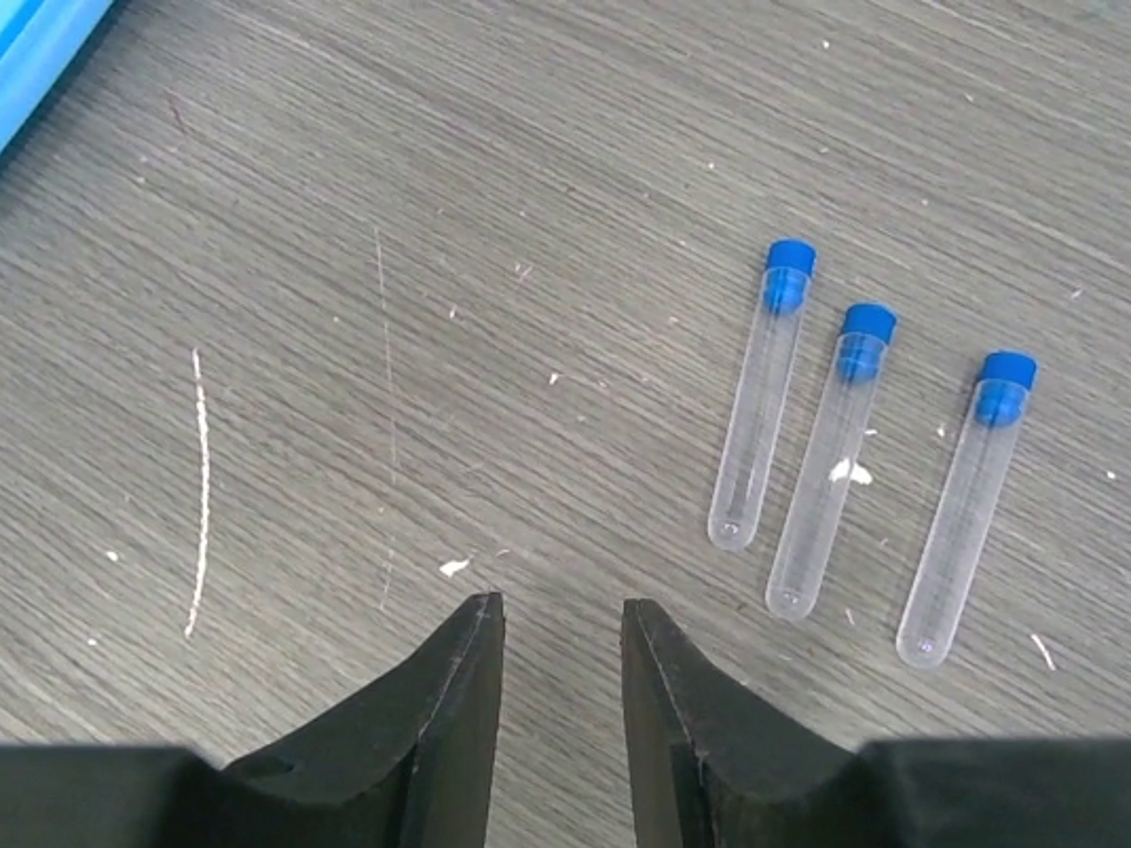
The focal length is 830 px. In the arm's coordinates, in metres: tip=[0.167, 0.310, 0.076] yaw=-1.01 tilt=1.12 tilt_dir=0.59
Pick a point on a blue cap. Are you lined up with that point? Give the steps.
Blue cap: at (791, 259)
Spot straight below the gripper: (578, 648)
Gap right in the picture ≈ 0.058 m
Gap up in the picture ≈ 0.100 m
Picture right, in the arm's axes = (cos(yaw), sin(yaw)) = (cos(-1.01), sin(-1.01)) = (0.532, -0.847)
Picture up, in the arm's axes = (-sin(yaw), cos(yaw)) = (0.847, 0.532)
Move = gap right × picture right + gap up × picture up = 0.058 × (0.532, -0.847) + 0.100 × (0.847, 0.532) = (0.116, 0.004) m
New position = tip + move = (0.167, 0.310) + (0.116, 0.004) = (0.283, 0.314) m
Distance to move = √(0.116² + 0.004²) = 0.116 m
Lined up (within 0.02 m)? 0.116 ≥ 0.02, so no
